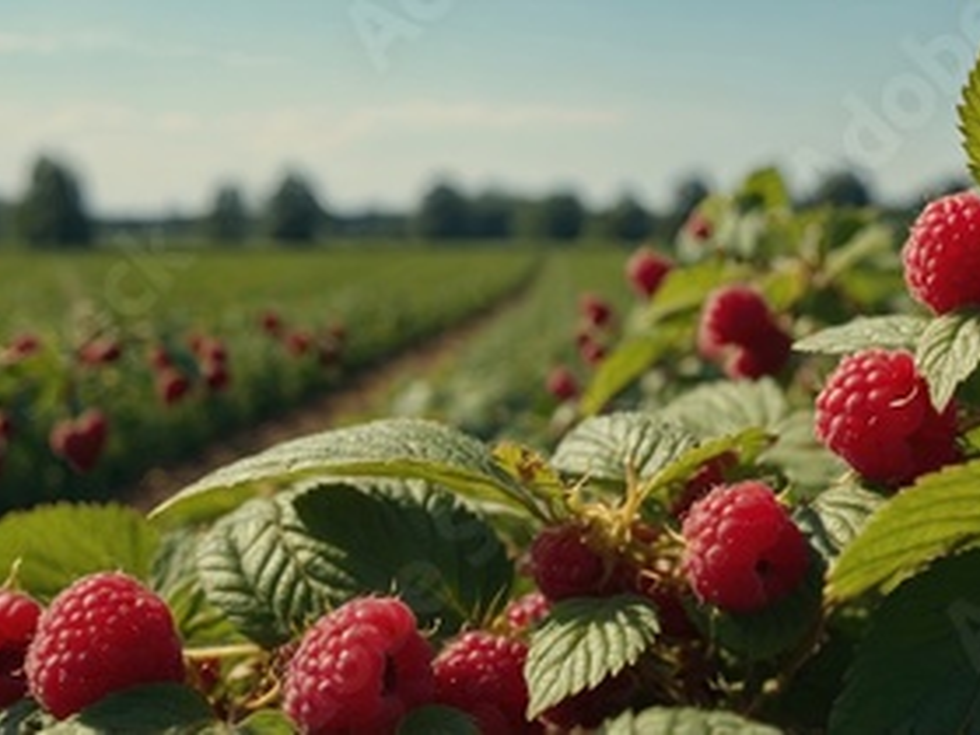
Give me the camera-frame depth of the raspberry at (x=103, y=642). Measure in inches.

11.0in

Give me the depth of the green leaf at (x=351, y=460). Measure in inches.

11.2in

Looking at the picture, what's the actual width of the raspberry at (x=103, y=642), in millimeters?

21mm

